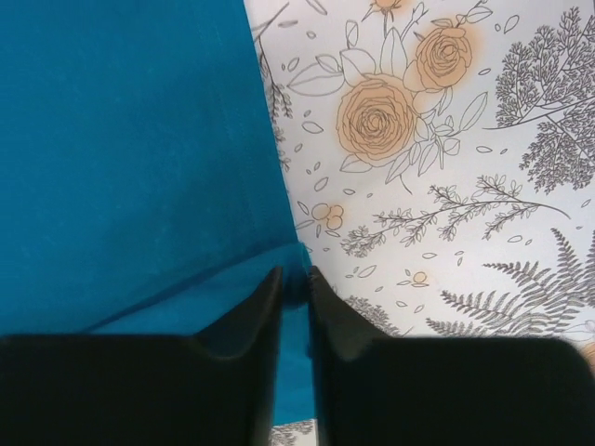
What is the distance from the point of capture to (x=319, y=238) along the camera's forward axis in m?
0.19

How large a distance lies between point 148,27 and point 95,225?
0.09m

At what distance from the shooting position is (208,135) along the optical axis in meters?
0.16

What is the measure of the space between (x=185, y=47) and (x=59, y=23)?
48mm

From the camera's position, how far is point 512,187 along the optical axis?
0.19 m

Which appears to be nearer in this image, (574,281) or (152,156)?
(152,156)

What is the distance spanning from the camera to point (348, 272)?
7.92 inches

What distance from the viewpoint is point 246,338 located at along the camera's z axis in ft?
0.25

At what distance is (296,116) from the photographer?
0.551ft

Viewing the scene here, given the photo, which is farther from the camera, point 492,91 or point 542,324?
point 542,324

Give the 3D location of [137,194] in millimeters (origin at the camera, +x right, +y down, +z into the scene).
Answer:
(-75, -15, 171)

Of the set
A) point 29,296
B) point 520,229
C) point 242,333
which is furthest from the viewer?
point 520,229

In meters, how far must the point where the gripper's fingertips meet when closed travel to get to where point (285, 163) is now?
0.06

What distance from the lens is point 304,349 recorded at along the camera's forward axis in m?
0.20

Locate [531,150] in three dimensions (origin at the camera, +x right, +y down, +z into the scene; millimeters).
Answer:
(122, -40, 188)

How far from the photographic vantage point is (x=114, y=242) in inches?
7.01

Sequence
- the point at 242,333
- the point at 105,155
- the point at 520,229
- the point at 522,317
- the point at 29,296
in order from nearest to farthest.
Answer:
the point at 242,333
the point at 105,155
the point at 29,296
the point at 520,229
the point at 522,317

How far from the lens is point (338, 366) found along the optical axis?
4.3 cm

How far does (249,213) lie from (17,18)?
0.392 ft

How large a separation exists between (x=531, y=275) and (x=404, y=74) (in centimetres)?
14.4

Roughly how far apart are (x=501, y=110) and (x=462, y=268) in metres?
0.09

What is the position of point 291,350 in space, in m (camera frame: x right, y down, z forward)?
(-0.004, 0.068, 0.201)

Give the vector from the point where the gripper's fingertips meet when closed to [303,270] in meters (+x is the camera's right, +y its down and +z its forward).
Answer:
(0.004, 0.003, 0.033)

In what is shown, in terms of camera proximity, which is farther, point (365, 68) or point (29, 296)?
point (29, 296)

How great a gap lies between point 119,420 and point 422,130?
0.18 meters

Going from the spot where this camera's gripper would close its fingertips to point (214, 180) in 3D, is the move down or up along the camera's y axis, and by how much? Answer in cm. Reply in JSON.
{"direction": "up", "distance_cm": 4.1}

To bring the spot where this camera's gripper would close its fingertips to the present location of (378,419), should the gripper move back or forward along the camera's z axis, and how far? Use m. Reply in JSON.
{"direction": "back", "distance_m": 0.113}
